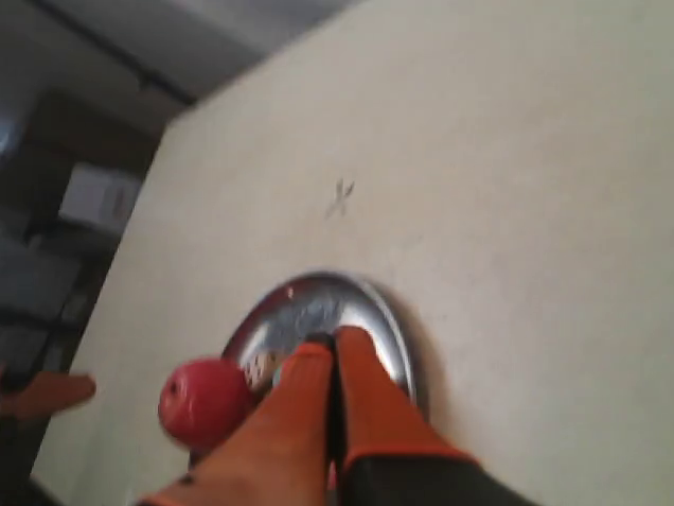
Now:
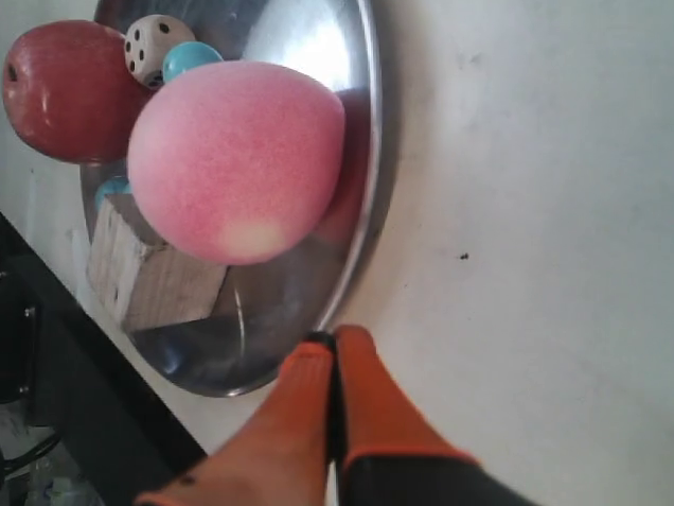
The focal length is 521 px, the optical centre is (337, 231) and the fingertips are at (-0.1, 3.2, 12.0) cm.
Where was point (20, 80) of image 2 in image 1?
[179, 392]
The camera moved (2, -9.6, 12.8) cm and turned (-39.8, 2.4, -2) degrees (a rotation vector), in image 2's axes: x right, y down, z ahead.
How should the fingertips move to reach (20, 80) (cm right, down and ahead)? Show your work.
Match in image 1: (179, 392)
Lens distortion: small
Without the rotation = (179, 392) rotated by (39.8, -2.4, 2) degrees = (148, 7)
Parallax in x = 148 − 20 = 128 px
Pixels from centre = 148 − 337 = -189 px
Depth = (focal length × move right − pixels from centre × move ahead) ÷ parallax = (521 × 2 − (-189) × 12.8) ÷ 128 = (1042 − (-2419.2)) ÷ 128 = 3461.2 ÷ 128 = 27.0 cm
Right of the camera ≈ -16.2 cm
Down from the camera ≈ -7.8 cm
Offset = (right, down, depth) − fingertips = (-16.2, -7.8, 27.0) − (-0.1, 3.2, 12.0) = (-16.1, -11.0, 15.0) cm
If I closed now, would that point be between the fingertips? no
